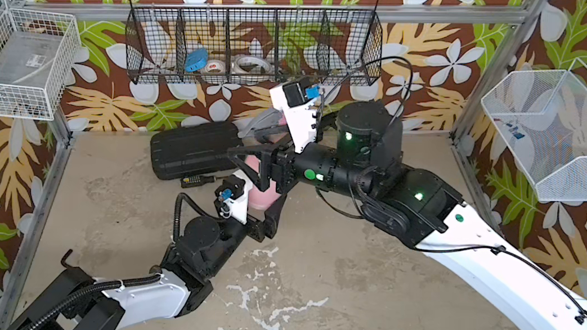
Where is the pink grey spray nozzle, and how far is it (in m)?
(267, 126), 0.650 m
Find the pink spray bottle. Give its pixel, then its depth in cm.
(258, 199), 75.1 cm
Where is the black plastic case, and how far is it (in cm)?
(193, 149), 111.6 cm
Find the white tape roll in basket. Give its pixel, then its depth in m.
(247, 64), 1.007 m
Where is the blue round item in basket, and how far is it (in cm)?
(195, 60), 97.0 cm
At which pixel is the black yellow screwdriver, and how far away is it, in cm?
(188, 181), 109.3 cm
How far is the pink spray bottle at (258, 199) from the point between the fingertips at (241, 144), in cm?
16.3
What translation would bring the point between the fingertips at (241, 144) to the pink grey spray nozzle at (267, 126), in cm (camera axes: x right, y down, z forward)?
4.1, -3.1, 3.1
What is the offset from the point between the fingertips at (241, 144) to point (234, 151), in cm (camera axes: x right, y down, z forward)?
-0.9, 1.3, -4.2
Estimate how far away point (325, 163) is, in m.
0.531
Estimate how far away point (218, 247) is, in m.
0.638
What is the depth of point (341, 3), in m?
0.956
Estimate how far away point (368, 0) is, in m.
0.934
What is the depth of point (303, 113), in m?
0.535
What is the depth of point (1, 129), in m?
0.958
